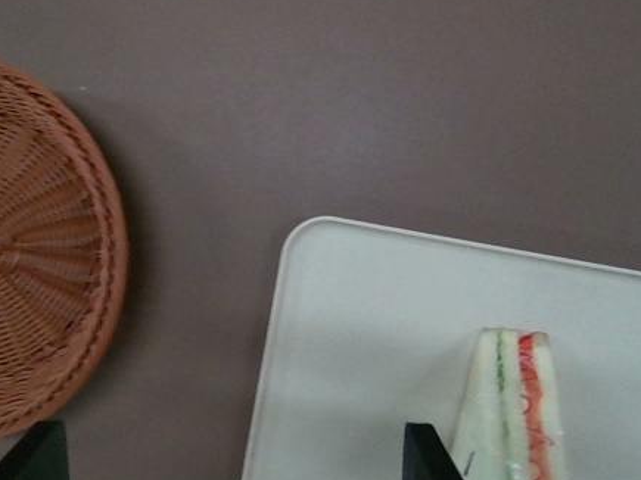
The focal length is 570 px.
### what depth is the tray located at (367, 357) at
(in millimeters) Tell me briefly.
In camera coordinates, the tray located at (367, 357) has a depth of 443 mm.

### What's the z-distance of pixel (321, 87) from the camera (millimeters)? Tell me briefly.
Pixel (321, 87) is at a depth of 441 mm.

### How much distance separates the camera from pixel (495, 177) (millimeters)? Tell me briefly.
From where the picture was taken, pixel (495, 177) is about 435 mm away.

